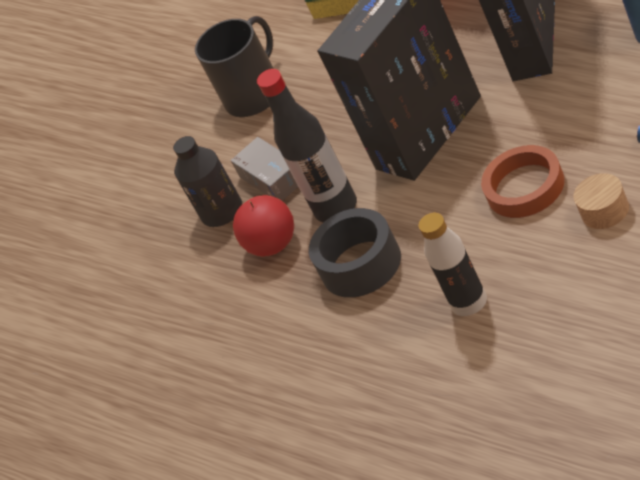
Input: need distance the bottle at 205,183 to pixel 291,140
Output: 17 cm.
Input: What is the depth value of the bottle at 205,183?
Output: 280 cm.
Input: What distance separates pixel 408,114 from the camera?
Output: 273 cm.
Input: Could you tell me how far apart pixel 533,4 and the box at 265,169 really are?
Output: 40 cm.
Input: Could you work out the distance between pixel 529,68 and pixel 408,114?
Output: 19 cm.
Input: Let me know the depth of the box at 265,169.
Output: 284 cm.
